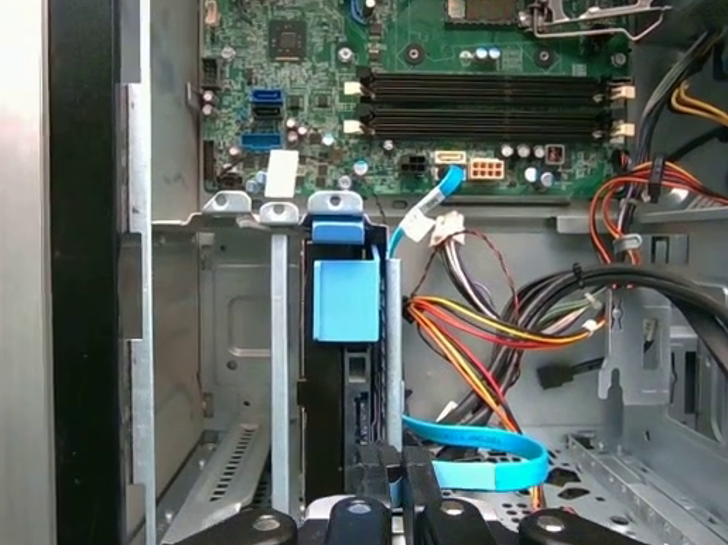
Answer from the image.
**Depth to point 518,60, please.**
31.5 centimeters

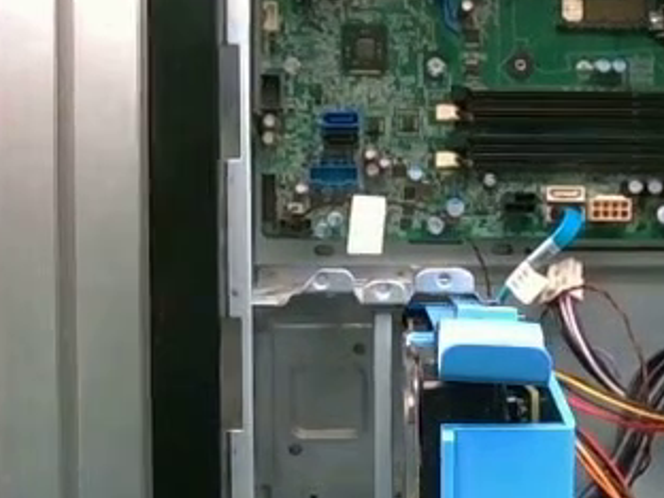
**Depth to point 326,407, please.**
40.4 centimeters

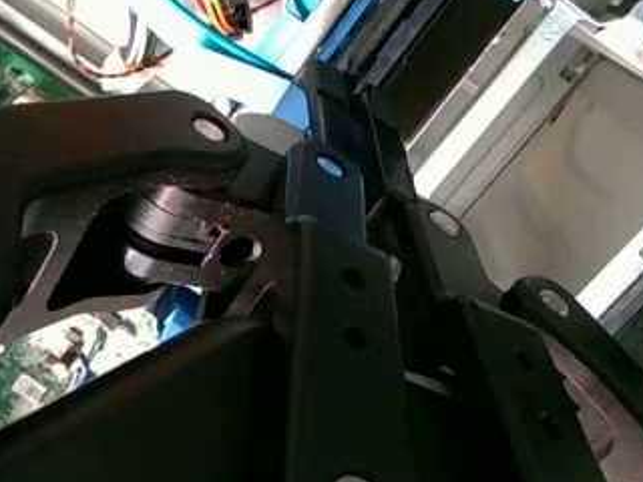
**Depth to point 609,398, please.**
10.9 centimeters

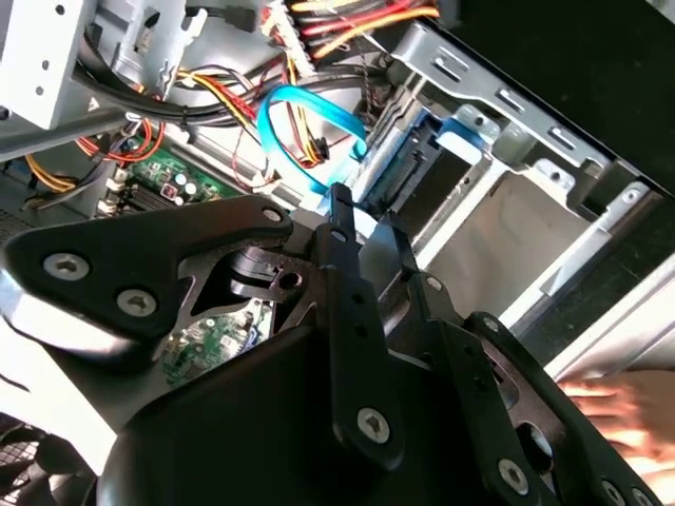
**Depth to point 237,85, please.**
29.2 centimeters

